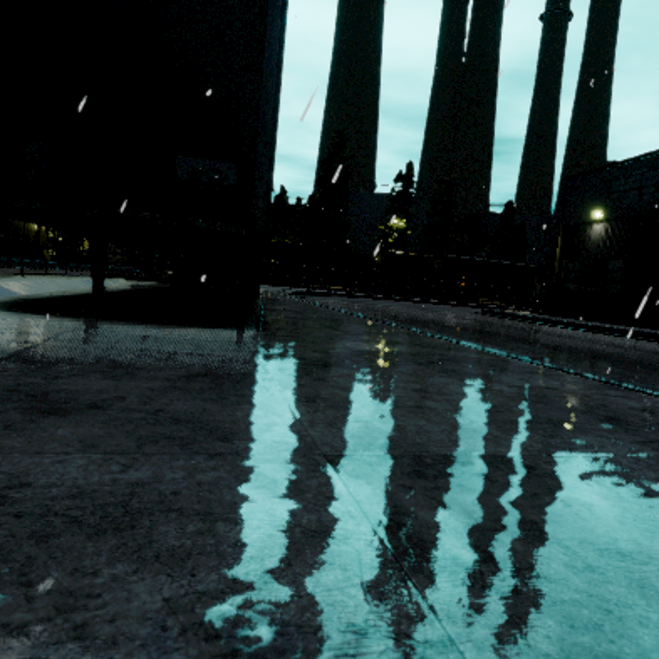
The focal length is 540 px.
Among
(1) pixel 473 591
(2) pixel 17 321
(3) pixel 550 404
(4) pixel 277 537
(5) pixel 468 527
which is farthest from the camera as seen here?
(2) pixel 17 321

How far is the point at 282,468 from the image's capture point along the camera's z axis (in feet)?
4.83

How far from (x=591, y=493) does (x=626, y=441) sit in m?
0.79

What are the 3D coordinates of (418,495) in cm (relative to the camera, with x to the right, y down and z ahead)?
(23, 43, 135)

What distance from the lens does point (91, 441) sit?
1.57 meters

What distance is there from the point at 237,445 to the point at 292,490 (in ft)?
1.24

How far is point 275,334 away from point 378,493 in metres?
3.84

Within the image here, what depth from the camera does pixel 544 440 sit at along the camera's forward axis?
2.02 meters

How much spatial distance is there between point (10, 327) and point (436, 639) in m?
3.90

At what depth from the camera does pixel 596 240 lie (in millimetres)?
27089

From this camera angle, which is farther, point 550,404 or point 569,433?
point 550,404

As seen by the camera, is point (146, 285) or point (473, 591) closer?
point (473, 591)

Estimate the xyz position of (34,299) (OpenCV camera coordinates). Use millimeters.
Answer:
(-3494, -340, 6599)

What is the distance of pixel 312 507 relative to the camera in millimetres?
1233

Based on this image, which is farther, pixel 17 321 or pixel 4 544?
pixel 17 321

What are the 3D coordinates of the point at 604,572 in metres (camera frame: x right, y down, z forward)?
(0.55, 0.48, 1.03)

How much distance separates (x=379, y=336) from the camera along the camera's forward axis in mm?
6031

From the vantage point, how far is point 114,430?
1696 millimetres

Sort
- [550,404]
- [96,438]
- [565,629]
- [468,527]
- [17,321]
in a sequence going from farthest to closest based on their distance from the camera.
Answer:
[17,321], [550,404], [96,438], [468,527], [565,629]

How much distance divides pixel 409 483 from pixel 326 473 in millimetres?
229

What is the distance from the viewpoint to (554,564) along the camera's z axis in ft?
3.43

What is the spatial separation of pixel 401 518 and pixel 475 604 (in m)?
0.33

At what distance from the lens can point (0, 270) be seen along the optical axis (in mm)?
16318
